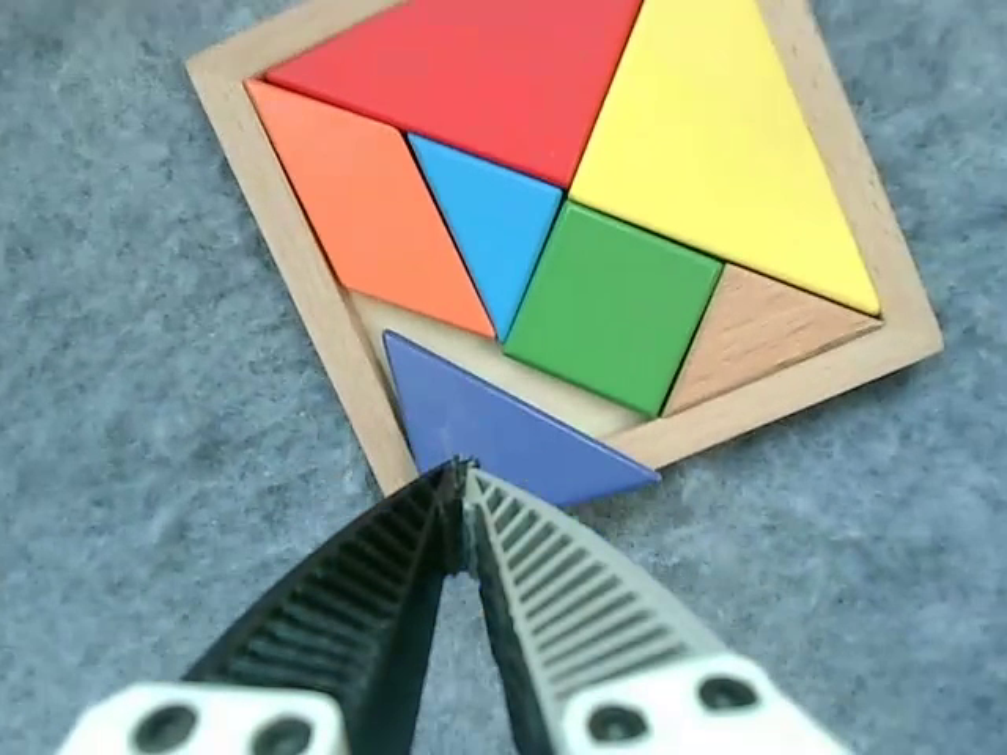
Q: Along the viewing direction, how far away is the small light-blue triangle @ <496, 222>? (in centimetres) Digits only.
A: 14.8
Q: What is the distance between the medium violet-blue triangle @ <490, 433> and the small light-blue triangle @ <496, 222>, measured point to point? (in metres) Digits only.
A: 0.044
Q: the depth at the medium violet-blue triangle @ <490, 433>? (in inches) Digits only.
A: 5.9
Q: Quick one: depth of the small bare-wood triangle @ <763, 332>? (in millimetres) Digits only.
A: 145
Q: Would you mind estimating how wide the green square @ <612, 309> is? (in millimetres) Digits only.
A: 35
